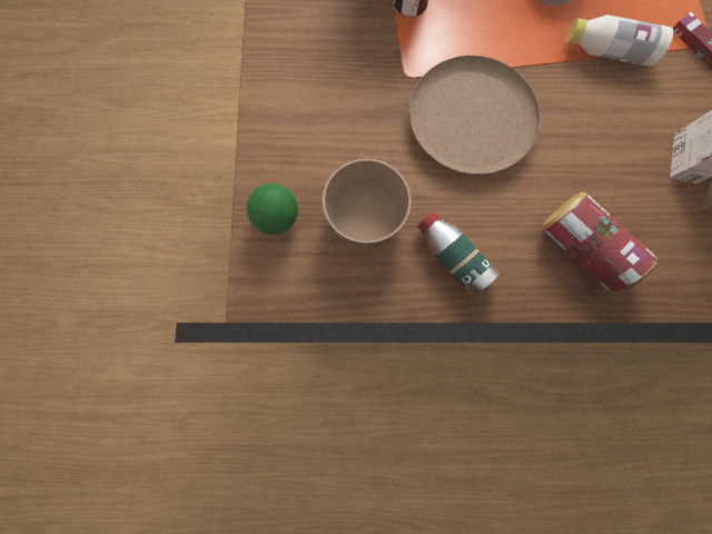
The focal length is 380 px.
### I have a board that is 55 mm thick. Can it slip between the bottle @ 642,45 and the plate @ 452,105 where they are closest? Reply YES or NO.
YES.

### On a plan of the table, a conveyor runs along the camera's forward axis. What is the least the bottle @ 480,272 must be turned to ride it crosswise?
50 deg.

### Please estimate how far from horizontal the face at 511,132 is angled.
0 deg.

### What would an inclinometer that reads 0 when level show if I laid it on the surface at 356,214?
0 deg.

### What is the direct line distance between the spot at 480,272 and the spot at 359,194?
192 mm.

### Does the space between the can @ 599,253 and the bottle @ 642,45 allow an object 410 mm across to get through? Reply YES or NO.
NO.

